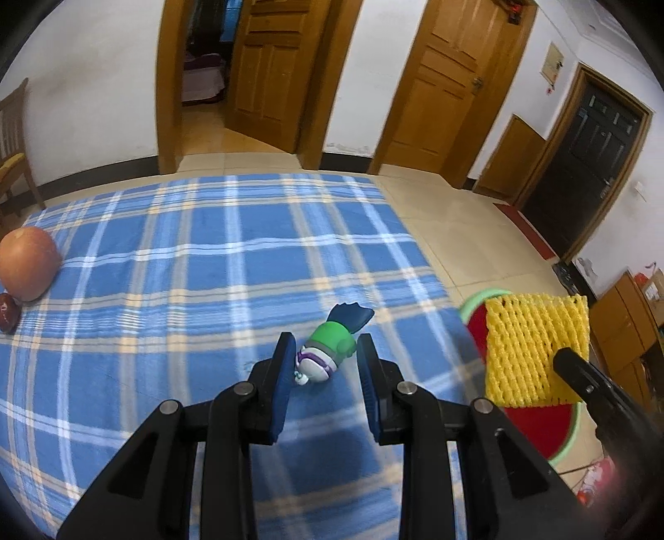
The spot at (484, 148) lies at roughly 1.664 metres from the camera.
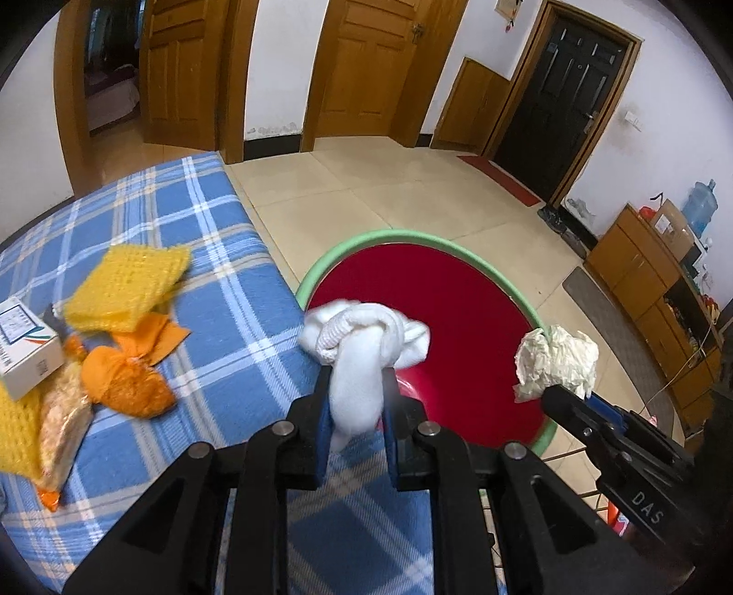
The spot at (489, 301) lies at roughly 0.290 metres from the camera.
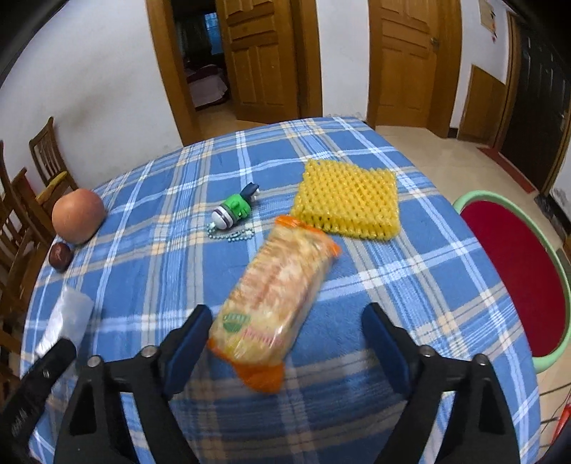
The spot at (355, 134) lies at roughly 0.251 metres from the camera.
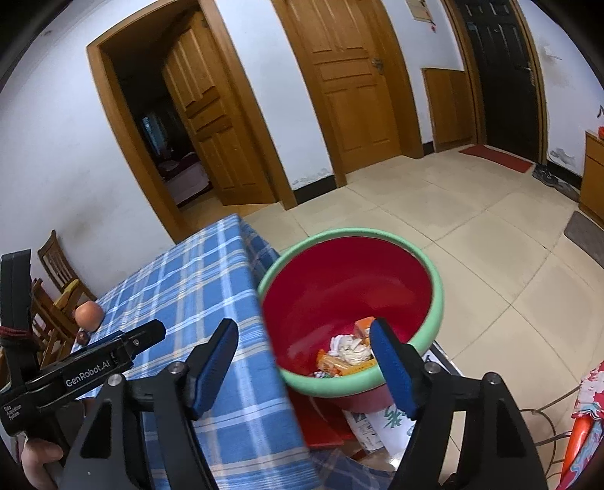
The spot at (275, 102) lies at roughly 1.273 metres from the camera.
